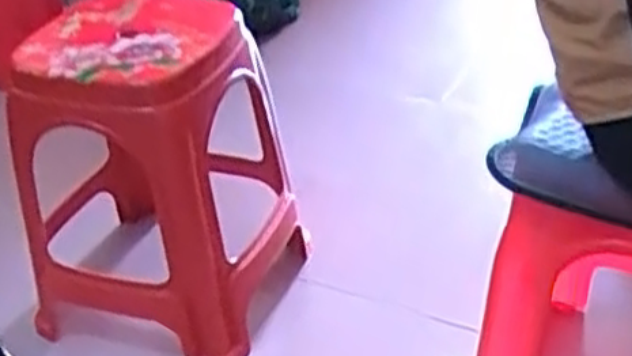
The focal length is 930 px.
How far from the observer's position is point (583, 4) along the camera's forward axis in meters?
0.729

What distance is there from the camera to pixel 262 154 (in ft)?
5.016

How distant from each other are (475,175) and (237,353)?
0.762 meters

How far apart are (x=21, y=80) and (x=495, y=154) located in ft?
2.038

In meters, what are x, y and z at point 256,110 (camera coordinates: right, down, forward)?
(-0.092, -0.103, 1.436)

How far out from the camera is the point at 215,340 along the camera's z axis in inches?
51.39

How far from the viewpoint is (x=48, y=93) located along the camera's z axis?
46.47 inches

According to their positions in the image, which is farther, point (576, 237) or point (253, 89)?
point (253, 89)

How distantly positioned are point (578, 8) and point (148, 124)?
57.9 centimetres

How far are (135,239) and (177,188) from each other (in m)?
0.478

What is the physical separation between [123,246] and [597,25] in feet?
3.693

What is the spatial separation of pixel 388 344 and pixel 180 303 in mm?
353

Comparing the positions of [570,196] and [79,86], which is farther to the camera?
[79,86]

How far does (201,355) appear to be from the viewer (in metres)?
1.315

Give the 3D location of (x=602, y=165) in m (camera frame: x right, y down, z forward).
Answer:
(0.250, -0.011, 0.807)

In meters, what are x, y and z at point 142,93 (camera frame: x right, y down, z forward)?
(-0.211, -0.103, 1.143)

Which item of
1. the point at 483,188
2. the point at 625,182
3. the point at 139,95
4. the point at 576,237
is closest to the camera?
the point at 625,182

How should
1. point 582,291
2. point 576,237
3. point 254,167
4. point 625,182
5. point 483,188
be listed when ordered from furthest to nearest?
point 483,188, point 254,167, point 582,291, point 576,237, point 625,182

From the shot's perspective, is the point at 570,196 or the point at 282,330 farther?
the point at 282,330

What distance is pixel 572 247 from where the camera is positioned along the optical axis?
2.976 feet

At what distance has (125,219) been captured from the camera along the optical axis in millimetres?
1650

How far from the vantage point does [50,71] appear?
3.865 ft

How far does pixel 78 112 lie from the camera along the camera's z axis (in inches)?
45.78
